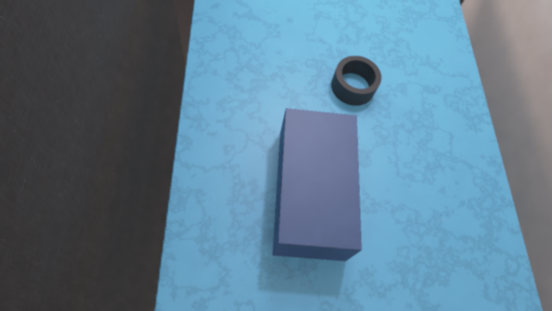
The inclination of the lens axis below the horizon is 64°.
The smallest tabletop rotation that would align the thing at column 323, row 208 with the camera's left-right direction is 87°.
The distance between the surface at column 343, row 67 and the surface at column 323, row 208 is 36 centimeters.
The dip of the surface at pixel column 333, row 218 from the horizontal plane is 0°.
